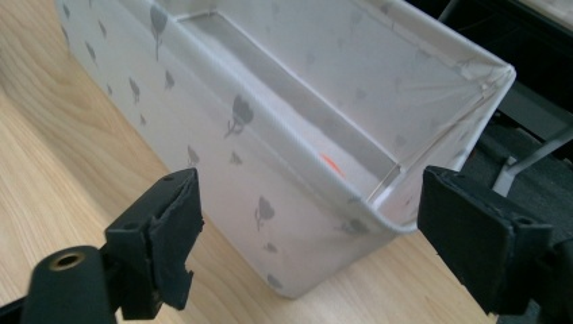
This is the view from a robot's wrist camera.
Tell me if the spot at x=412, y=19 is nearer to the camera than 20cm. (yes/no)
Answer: No.
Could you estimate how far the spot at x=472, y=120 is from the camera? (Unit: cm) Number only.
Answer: 31.1
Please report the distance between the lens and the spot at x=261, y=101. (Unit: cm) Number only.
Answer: 17.2
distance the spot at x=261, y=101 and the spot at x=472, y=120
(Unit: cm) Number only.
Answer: 25.5
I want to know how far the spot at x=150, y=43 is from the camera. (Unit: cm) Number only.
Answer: 21.9
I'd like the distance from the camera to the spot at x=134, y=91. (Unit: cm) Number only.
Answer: 29.5
